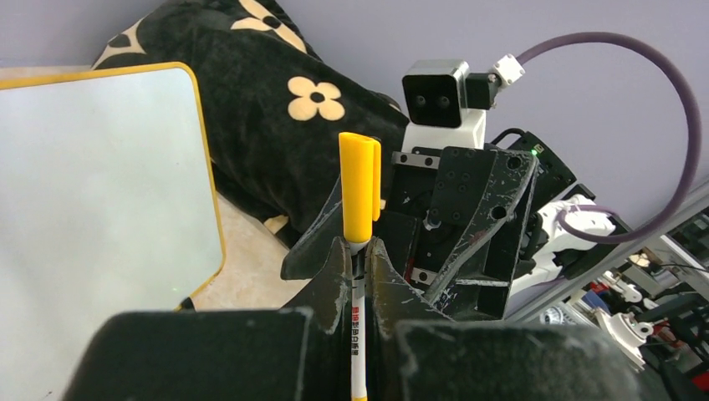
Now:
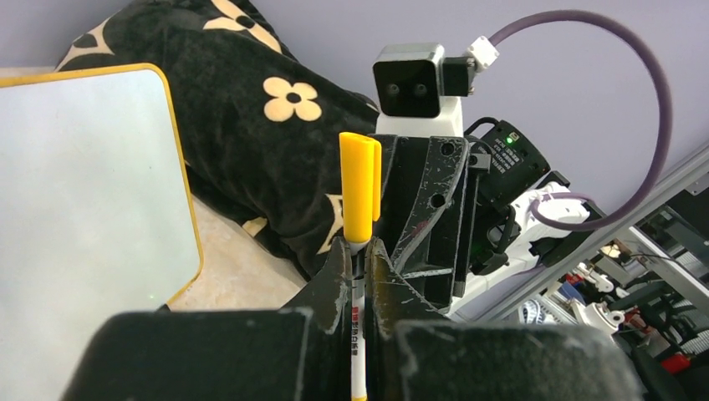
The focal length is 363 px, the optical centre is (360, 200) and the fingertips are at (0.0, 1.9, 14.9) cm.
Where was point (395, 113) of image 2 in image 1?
[422, 122]
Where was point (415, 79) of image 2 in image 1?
[438, 92]
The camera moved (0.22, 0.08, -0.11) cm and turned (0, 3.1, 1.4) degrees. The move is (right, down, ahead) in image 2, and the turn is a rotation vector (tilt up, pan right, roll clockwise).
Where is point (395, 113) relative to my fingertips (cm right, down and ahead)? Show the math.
Match in image 1: (422, 122)
Lens distortion: small
Corrected for the turn = (422, 122) rotated by (0, -3.1, -1.4) degrees = (400, 121)
Shift in y = 121 - 113 = 8 px, too small to triangulate
Depth ≈ 24.4 cm
Right of the camera = (x - centre x) * depth / focal length = (395 - 360) * 24.4 / 363 = 2.4 cm
Down from the camera = (y - centre y) * depth / focal length = (113 - 200) * 24.4 / 363 = -5.8 cm
Offset = (right, down, depth) - fingertips = (2.4, -5.8, 24.4) - (0.0, 1.9, 14.9) = (2.4, -7.7, 9.5) cm
Would the fingertips close on that exact spot? no
